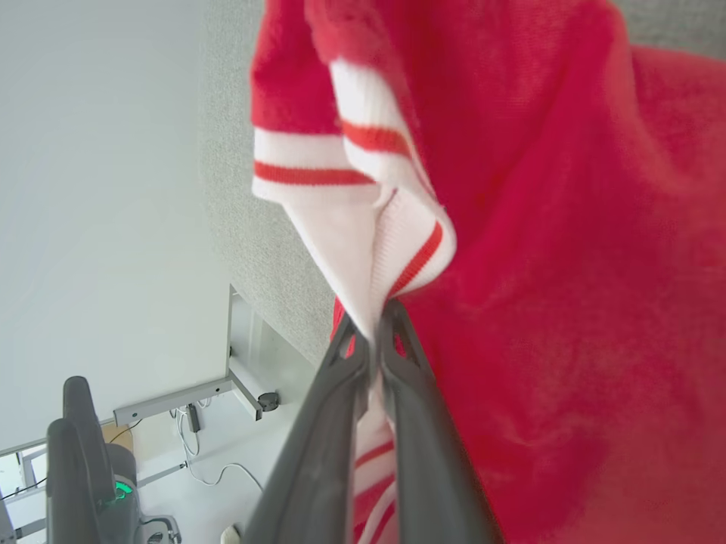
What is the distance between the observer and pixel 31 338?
768mm

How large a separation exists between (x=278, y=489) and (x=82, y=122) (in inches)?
30.88

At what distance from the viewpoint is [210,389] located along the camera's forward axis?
1064 millimetres

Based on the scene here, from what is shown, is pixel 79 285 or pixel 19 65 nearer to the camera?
pixel 19 65

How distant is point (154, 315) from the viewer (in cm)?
89.1

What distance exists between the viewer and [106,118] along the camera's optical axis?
621 mm

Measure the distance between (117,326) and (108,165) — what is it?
373mm

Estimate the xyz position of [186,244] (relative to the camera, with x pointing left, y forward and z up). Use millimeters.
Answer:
(372, 811, 58)

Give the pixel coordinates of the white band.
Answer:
(365, 248)

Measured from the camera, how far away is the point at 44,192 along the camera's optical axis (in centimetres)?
66.3

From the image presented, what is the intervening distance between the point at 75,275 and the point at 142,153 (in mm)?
310

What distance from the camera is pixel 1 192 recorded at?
610 mm

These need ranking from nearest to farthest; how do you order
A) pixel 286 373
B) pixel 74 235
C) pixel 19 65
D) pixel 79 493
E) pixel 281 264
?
1. pixel 79 493
2. pixel 281 264
3. pixel 19 65
4. pixel 74 235
5. pixel 286 373

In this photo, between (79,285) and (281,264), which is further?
(79,285)

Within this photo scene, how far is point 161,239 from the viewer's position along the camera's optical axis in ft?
2.580

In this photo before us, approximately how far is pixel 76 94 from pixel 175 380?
2.299 ft

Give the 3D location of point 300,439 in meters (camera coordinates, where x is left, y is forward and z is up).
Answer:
(0.010, 0.064, -0.028)

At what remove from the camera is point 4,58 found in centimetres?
54.2
